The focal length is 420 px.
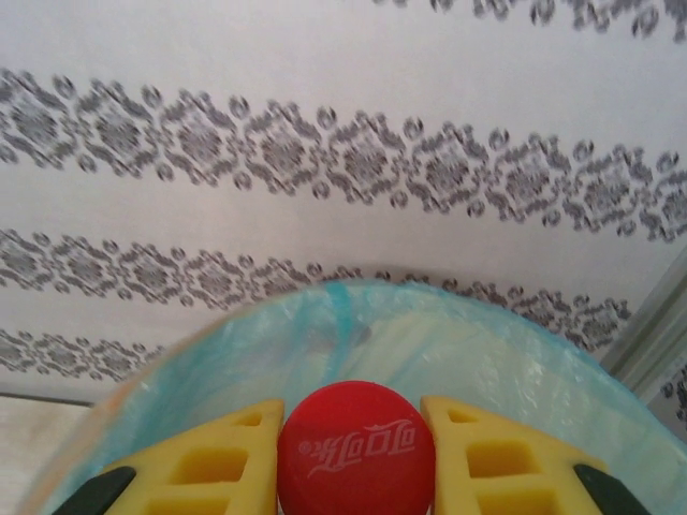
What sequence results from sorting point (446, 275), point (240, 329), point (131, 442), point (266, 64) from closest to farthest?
point (131, 442) < point (240, 329) < point (266, 64) < point (446, 275)

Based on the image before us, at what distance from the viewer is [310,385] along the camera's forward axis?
257 millimetres

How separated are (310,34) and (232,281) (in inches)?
8.53

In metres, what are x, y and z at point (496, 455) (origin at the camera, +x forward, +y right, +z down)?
(0.071, 0.026, 0.033)

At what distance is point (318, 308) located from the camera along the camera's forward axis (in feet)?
0.786

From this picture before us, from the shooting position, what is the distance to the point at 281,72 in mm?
271

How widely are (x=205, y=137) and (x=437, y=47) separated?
0.167m

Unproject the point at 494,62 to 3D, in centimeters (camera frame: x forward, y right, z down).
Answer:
(26.0, 9.3, -12.4)

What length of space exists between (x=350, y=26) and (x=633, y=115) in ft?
0.634

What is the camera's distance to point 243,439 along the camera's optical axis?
2.85 inches

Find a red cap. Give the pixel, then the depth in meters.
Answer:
[356, 457], 0.072 meters

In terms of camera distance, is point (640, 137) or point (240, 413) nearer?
point (240, 413)

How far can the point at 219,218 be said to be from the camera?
0.342 meters

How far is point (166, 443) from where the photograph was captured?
71 mm

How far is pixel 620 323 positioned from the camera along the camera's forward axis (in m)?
0.386

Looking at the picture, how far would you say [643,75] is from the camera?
0.259m

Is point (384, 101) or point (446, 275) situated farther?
point (446, 275)

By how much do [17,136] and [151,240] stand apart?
118mm
